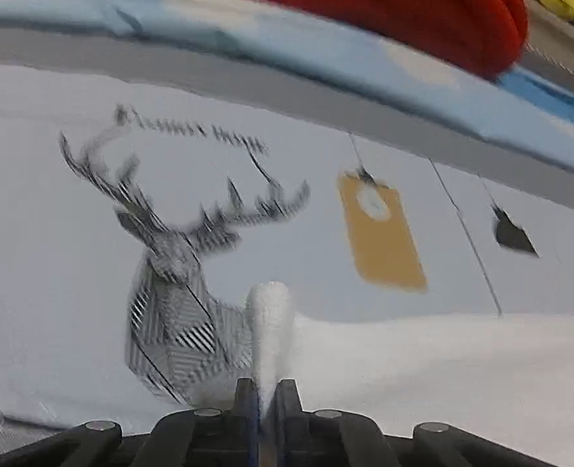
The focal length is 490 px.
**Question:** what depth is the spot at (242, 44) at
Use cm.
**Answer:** 50.1 cm.

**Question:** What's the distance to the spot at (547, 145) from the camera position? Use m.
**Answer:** 0.651 m.

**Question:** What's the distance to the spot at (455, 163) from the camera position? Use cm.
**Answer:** 51.1 cm.

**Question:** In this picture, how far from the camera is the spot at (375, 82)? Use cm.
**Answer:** 55.3 cm.

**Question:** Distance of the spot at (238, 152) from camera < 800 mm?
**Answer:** Yes.

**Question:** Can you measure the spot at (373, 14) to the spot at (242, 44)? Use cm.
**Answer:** 27.2 cm.

